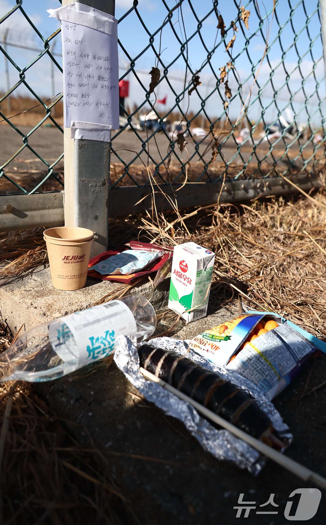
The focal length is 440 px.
Q: What's the spatial distance between the aluminum foil wrapper at (x=189, y=414) and the seoul milk carton at (x=190, y=280)?
A: 7.9 inches
Q: I'd like the real length of the seoul milk carton at (x=190, y=280), please.
A: 4.3 inches
Q: Can you estimate how wide the seoul milk carton at (x=190, y=280) actually is?
A: 2.2 inches
Q: I need the actual distance from the red snack wrapper at (x=136, y=274) to the snack bag with orange snacks at (x=259, y=349), not the on-screen one.
A: 8.3 inches
